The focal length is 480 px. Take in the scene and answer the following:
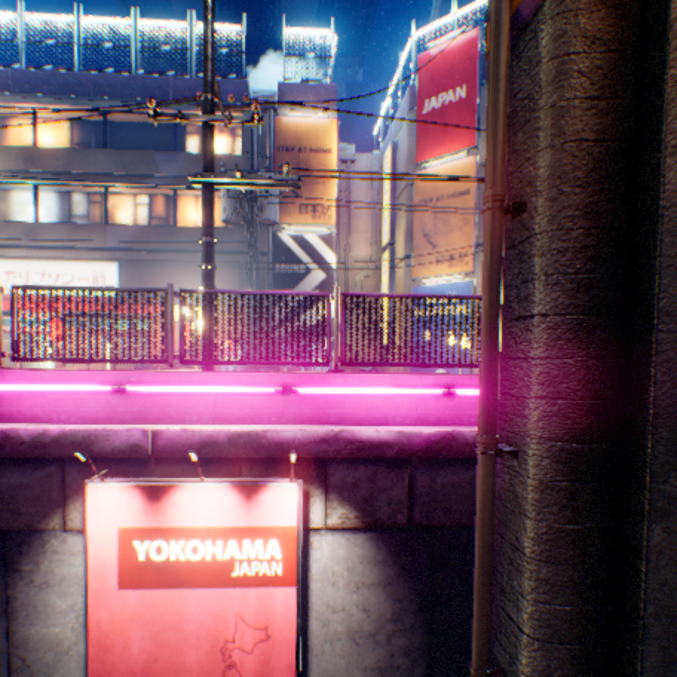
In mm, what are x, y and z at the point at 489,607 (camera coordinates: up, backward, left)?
(-2906, -4903, -1615)

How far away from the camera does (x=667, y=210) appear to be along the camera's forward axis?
14.4ft

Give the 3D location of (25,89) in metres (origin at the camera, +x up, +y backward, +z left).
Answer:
(9.86, -19.61, 12.59)

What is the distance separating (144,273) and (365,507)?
1661 cm

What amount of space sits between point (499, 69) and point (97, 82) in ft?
65.9

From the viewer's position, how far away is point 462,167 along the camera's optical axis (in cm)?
1931

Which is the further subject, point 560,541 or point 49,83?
point 49,83

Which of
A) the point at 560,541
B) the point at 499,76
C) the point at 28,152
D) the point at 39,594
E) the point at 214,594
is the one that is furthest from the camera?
the point at 28,152

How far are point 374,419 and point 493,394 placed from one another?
2.38m

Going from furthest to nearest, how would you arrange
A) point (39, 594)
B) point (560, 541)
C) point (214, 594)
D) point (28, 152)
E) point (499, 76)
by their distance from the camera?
point (28, 152)
point (39, 594)
point (214, 594)
point (499, 76)
point (560, 541)

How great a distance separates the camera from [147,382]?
264 inches

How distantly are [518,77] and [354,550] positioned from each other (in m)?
6.11

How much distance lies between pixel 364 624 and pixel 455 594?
1.40 m

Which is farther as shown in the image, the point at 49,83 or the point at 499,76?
the point at 49,83

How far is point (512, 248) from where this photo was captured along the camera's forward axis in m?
5.35

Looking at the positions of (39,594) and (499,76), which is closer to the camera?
(499,76)

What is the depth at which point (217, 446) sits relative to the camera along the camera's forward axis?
6261 mm

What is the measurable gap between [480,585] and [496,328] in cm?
274

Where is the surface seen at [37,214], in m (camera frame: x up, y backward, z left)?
(4.98, -19.50, 12.35)

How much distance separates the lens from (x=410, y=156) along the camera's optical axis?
2104cm

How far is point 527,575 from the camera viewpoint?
4.64 m

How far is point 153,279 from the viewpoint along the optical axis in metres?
19.9

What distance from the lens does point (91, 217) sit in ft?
67.4
